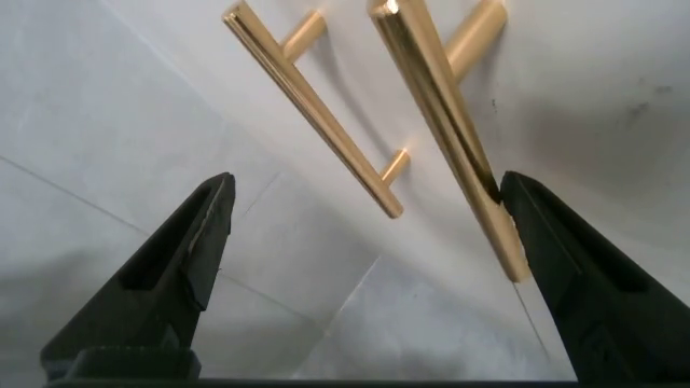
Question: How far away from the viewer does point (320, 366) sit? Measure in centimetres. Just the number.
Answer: 87.0

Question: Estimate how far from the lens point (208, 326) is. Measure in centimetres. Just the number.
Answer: 70.8

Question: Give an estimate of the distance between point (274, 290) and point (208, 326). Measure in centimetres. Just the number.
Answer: 14.6

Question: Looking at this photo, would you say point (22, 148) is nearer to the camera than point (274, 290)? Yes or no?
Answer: yes

